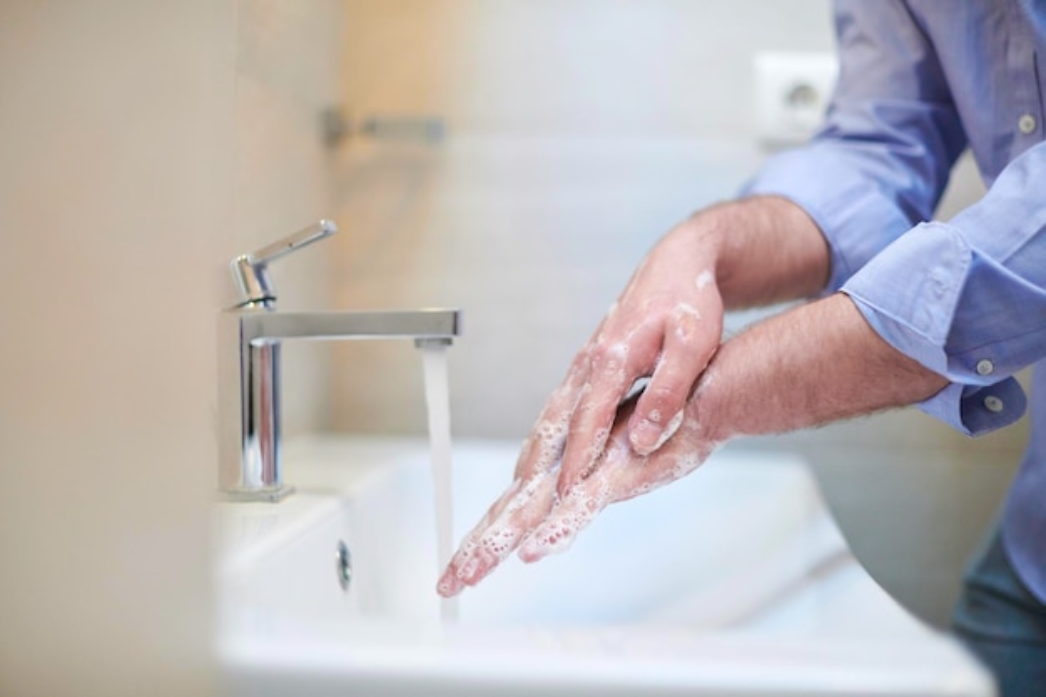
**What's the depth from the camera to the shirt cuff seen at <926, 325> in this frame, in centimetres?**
around 77.5 centimetres

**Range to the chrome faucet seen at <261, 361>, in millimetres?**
around 875 millimetres

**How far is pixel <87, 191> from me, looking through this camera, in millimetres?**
around 557 millimetres

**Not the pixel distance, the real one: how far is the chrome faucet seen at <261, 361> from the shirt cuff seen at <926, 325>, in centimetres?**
around 39.7 centimetres

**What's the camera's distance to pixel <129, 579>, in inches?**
around 21.6 inches

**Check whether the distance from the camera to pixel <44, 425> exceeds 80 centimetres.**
no

